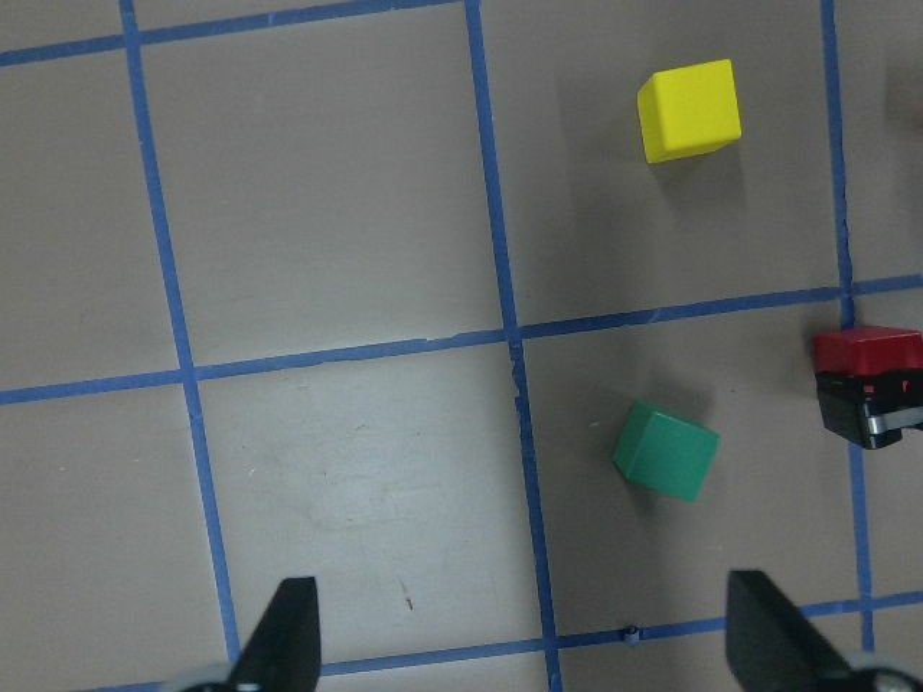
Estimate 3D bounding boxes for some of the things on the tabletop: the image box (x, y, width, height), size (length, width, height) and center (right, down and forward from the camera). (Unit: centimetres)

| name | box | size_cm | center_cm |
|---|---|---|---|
| yellow cube | [637, 59, 104, 104] | [5.5, 5.4, 4.8] | [14.8, -15.2, 44.4] |
| green cube | [613, 401, 107, 101] | [5.8, 5.1, 4.3] | [14.0, 7.1, 47.0] |

